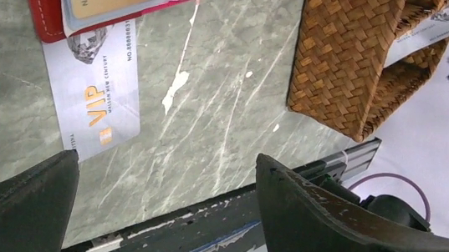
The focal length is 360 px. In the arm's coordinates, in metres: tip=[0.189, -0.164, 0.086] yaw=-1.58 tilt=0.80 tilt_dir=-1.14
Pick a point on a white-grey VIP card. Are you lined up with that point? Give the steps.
White-grey VIP card: pixel (91, 60)
Where the gripper would land if lowered vertically: (72, 90)
Gap right in the picture ≈ 0.014 m
Gap up in the picture ≈ 0.014 m
Picture right, in the arm's axes = (cos(yaw), sin(yaw)) = (cos(-1.58), sin(-1.58)) = (-0.009, -1.000)
Picture up, in the arm's axes = (-sin(yaw), cos(yaw)) = (1.000, -0.009)
Move = gap right · picture right + gap up · picture up = 0.014 · (-0.009, -1.000) + 0.014 · (1.000, -0.009) = (0.014, -0.014) m
Goal = tip + move = (0.189, -0.164) + (0.014, -0.014) = (0.203, -0.178) m
Length of the move = √(0.014² + (-0.014)²) = 0.01980 m
Lined up (within 0.02 m)? 0.01980 < 0.02, so yes
